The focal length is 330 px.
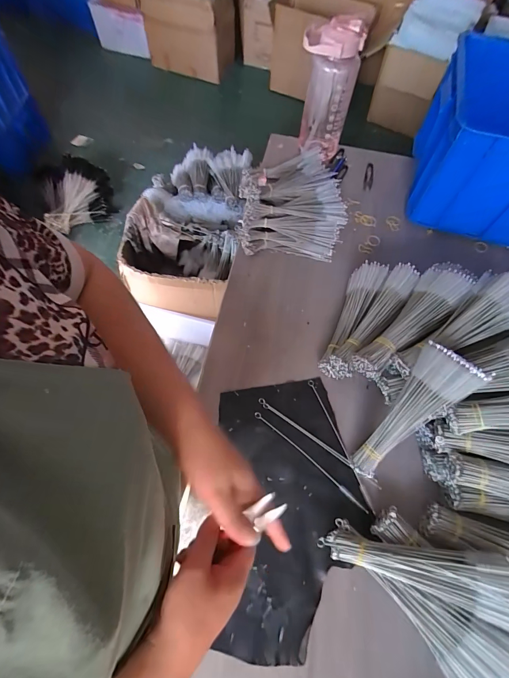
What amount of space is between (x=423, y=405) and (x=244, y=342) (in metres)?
0.330

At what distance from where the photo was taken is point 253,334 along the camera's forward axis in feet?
2.171

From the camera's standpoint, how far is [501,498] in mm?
501

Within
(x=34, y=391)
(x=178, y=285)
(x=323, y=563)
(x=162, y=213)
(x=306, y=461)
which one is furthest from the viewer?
(x=162, y=213)

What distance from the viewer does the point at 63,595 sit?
12.7cm

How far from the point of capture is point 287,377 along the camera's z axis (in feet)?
2.096

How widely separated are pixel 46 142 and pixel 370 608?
82.58 inches

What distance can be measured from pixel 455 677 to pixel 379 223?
83.1 centimetres

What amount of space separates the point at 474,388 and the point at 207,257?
95.9 cm

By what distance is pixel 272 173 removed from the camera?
867 mm

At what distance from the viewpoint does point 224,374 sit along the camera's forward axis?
63.0 cm

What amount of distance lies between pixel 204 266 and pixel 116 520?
43.44 inches

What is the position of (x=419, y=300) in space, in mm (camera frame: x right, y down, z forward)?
(291, -69, 581)

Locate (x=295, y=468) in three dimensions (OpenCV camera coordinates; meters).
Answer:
(0.070, 0.219, 0.557)

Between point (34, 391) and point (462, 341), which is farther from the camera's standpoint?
point (462, 341)

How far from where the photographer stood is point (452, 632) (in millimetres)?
420

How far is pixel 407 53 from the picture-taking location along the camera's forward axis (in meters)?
1.780

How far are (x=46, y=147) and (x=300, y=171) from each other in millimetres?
1406

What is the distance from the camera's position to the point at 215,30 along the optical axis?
6.340 ft

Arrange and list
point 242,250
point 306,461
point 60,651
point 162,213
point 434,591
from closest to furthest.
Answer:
point 60,651 → point 434,591 → point 306,461 → point 242,250 → point 162,213

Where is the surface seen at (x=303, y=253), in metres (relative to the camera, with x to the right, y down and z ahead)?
(0.115, -0.199, 0.766)

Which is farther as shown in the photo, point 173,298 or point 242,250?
point 173,298

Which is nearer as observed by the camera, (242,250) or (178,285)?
(242,250)
